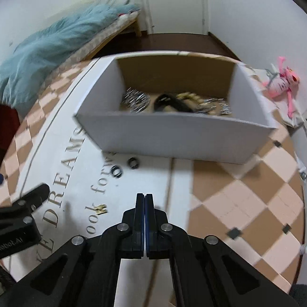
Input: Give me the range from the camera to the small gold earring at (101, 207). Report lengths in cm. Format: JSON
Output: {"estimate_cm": 14.3}
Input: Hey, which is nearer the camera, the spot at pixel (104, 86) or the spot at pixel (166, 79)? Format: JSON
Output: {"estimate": "spot at pixel (104, 86)"}
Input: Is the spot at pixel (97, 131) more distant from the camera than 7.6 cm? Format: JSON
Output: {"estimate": true}
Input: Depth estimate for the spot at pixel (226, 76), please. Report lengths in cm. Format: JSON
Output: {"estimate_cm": 17.0}
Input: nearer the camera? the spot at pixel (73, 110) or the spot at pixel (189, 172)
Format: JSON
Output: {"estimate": "spot at pixel (189, 172)"}
